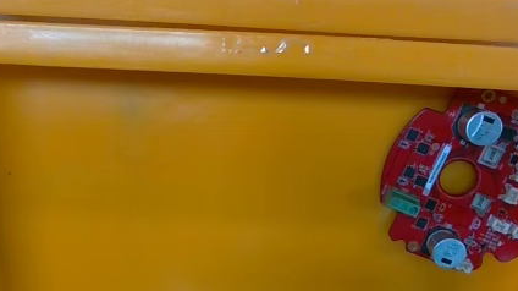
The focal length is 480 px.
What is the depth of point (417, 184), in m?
0.248
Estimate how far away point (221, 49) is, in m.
0.173
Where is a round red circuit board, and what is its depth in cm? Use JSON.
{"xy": [499, 209], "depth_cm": 24.2}
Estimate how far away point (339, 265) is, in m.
0.270
